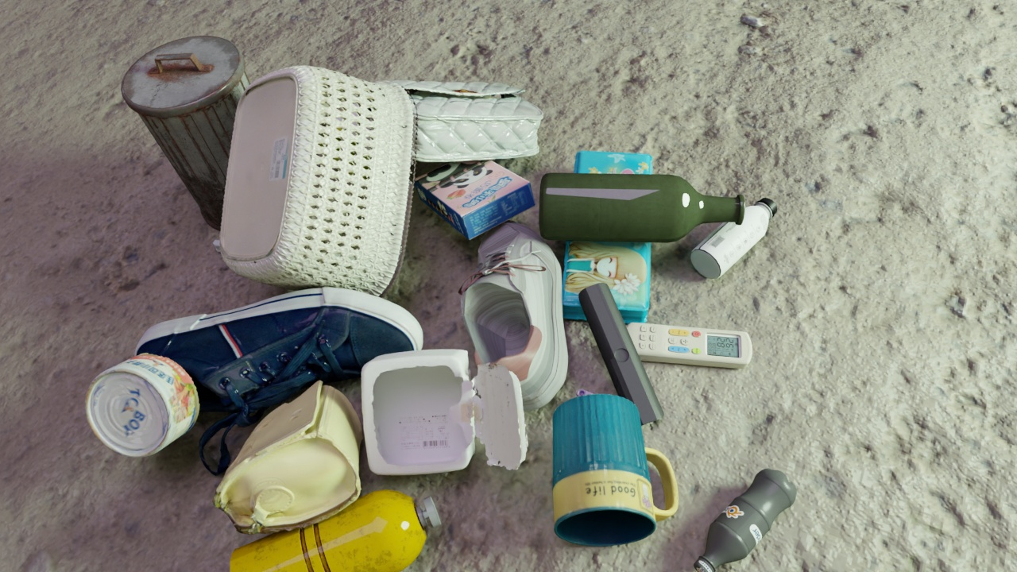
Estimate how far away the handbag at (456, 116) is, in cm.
87.8
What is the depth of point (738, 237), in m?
0.772
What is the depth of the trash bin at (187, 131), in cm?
84.8
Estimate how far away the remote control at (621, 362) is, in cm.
71.0
